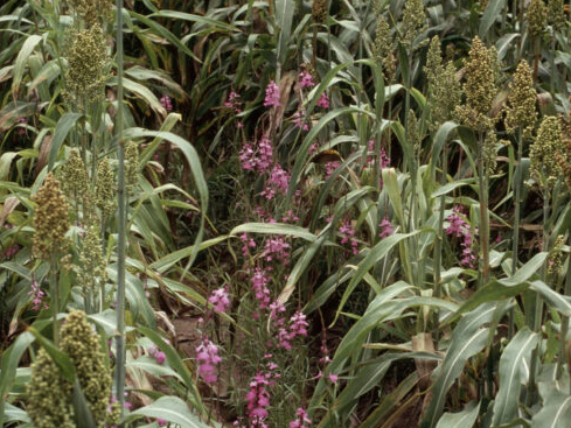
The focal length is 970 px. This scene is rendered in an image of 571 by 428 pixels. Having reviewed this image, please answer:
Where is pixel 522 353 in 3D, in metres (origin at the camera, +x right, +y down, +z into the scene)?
(0.49, 0.29, 2.00)

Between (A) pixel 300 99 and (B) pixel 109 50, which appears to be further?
(A) pixel 300 99

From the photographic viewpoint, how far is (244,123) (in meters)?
4.22

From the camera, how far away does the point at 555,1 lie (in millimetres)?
3326

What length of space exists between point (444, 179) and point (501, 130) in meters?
1.25

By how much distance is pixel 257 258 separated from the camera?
3318mm

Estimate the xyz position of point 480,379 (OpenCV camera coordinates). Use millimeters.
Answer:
(475, 404, 2368)

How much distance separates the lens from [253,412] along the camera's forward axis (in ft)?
8.01

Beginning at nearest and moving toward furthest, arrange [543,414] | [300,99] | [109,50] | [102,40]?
[543,414] → [102,40] → [109,50] → [300,99]

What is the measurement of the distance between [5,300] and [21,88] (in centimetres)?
105

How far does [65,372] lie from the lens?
1311 millimetres

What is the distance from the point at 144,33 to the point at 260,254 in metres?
1.50

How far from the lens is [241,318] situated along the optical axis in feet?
10.3

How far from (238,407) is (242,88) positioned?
193 centimetres

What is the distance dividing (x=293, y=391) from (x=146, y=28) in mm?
2255

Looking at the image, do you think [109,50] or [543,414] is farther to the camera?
[109,50]

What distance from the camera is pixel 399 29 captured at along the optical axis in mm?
3213

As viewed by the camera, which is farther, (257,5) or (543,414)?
(257,5)

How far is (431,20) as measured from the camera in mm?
4345

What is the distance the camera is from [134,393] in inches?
96.7

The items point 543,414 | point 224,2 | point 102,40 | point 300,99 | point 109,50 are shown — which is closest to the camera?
point 543,414

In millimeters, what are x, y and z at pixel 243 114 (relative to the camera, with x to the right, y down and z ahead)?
(-169, -398, 3907)

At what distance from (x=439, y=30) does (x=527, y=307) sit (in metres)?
2.25
